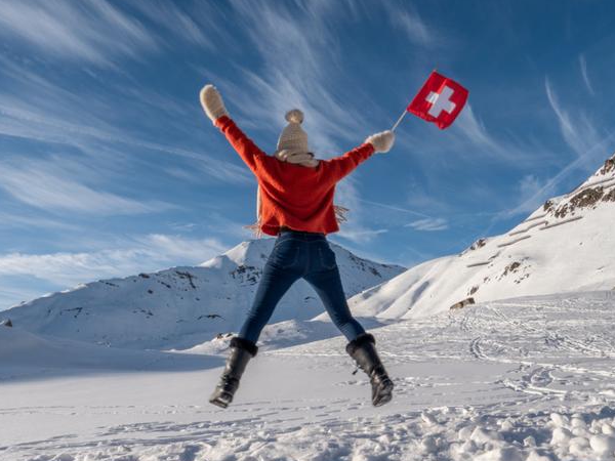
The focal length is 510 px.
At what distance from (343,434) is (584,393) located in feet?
8.90

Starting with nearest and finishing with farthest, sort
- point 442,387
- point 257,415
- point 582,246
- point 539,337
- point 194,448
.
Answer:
point 194,448 < point 257,415 < point 442,387 < point 539,337 < point 582,246

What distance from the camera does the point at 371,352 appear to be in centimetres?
337

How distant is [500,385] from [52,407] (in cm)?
541

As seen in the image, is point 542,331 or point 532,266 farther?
point 532,266

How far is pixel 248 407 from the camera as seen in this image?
488 centimetres

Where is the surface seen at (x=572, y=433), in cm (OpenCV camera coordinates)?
(135, 104, 257)

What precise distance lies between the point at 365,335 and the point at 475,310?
20.7 meters

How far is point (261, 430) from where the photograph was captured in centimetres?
347

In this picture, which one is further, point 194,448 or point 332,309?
point 332,309

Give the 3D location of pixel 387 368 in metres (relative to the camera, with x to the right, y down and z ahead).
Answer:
(1.38, 2.36, 8.67)

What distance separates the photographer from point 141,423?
4.29 metres

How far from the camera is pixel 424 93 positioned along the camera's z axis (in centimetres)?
437

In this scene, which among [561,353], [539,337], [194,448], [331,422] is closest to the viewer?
[194,448]

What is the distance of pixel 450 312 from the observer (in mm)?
24111

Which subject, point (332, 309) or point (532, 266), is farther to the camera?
point (532, 266)

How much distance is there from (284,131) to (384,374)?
1.88 metres

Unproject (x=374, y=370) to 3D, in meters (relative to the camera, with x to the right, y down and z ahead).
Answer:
(0.44, 0.92, 3.32)

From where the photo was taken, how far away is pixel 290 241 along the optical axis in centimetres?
341

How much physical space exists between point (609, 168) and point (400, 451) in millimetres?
90475

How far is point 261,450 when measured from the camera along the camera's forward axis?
2.73 metres

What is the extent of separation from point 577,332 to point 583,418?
11.8m

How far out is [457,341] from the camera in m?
13.4
